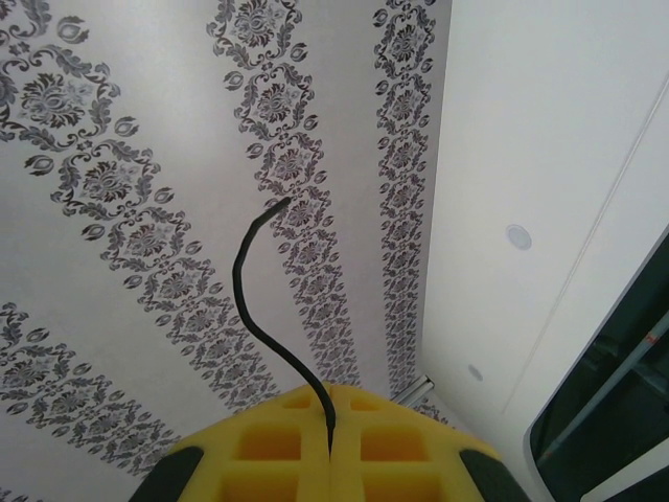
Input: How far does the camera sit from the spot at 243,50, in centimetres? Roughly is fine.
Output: 28
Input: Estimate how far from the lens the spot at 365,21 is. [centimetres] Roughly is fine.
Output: 33
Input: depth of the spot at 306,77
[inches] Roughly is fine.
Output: 13
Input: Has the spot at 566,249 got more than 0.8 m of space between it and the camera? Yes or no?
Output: yes
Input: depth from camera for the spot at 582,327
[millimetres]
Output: 1731
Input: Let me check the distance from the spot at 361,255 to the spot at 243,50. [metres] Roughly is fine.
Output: 0.29
